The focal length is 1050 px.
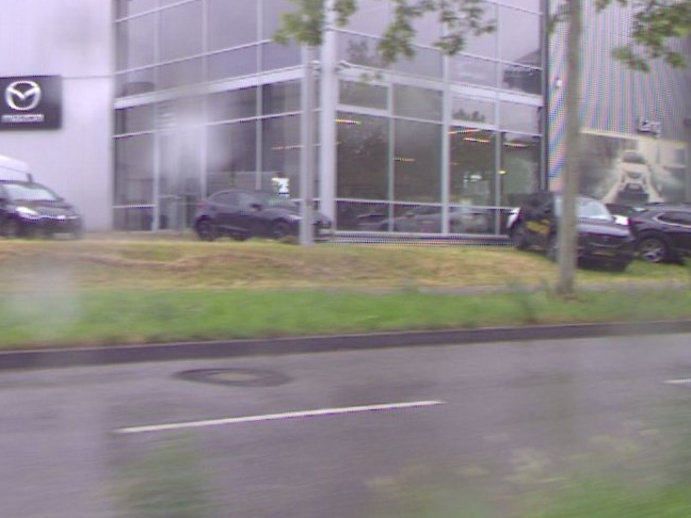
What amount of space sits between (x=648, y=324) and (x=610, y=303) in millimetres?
611

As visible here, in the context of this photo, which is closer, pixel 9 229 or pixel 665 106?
pixel 9 229

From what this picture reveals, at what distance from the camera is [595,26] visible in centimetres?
4072

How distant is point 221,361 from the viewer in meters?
11.6

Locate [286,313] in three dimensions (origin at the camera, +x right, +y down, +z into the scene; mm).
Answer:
(-727, 622, 12560)

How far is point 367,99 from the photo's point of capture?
31708 millimetres

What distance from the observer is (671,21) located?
67.9 feet

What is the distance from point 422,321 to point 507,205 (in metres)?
22.5

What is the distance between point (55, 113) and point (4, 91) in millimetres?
2125

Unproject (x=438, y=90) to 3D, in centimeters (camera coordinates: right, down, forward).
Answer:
(282, -515, 3423)

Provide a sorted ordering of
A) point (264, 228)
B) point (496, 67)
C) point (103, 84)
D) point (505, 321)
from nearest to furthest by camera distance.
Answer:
point (505, 321) < point (264, 228) < point (103, 84) < point (496, 67)

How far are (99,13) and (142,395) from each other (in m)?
29.0

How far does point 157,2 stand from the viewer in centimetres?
3547

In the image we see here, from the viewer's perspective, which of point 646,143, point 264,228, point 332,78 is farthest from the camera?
point 646,143

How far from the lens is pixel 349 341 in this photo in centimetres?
1223

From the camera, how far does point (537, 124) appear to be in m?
38.3

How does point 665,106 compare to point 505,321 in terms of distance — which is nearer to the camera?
point 505,321

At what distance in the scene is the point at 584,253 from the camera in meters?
28.9

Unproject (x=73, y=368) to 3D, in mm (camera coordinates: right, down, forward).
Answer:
(-2718, 1062, 10239)

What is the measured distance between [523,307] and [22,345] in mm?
7186

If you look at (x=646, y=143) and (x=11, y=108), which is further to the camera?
(x=646, y=143)

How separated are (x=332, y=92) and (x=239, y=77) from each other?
366 cm

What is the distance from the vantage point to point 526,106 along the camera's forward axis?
3861cm
